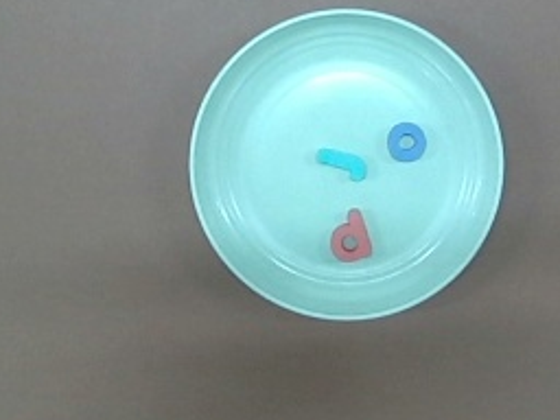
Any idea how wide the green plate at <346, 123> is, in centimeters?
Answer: around 19.6 centimeters
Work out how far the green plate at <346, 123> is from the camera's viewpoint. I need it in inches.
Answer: around 21.8 inches
